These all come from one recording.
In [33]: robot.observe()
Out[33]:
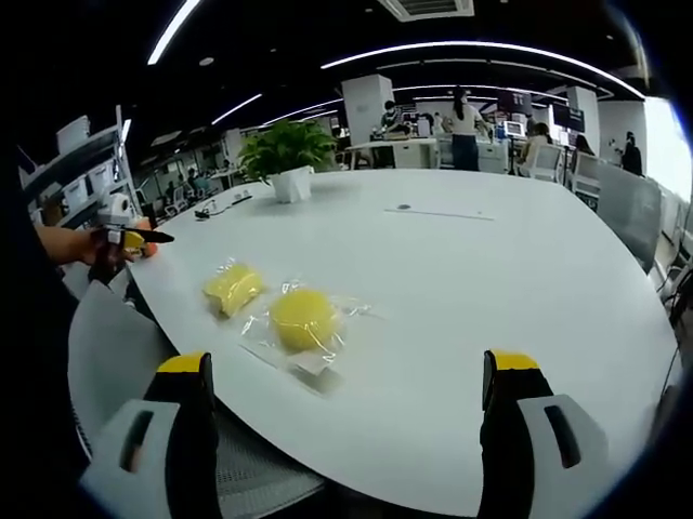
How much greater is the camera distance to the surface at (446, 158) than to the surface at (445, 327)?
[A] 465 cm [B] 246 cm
B

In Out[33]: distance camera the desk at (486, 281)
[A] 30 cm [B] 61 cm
A

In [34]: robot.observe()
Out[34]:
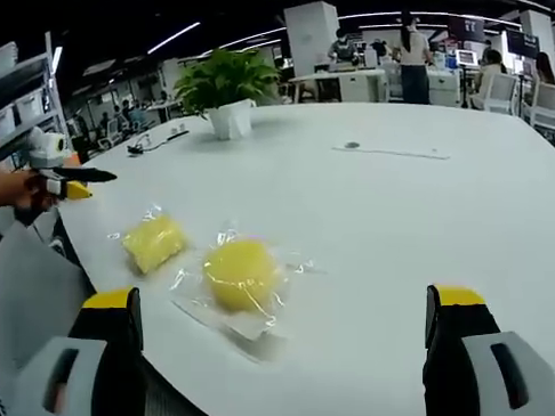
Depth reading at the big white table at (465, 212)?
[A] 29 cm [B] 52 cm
A

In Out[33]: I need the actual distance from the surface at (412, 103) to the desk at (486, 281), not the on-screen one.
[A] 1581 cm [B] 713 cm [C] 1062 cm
B

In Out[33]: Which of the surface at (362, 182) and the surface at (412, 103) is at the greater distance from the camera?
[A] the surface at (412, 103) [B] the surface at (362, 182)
A

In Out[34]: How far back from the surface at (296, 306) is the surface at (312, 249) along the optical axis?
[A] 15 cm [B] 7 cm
B

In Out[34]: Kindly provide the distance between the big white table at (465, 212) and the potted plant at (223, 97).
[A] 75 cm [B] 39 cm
A

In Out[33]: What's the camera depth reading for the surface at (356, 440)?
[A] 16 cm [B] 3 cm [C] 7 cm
A

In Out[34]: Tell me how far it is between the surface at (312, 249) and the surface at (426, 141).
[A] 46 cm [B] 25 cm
A

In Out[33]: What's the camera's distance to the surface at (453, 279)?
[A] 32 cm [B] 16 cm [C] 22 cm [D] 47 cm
A

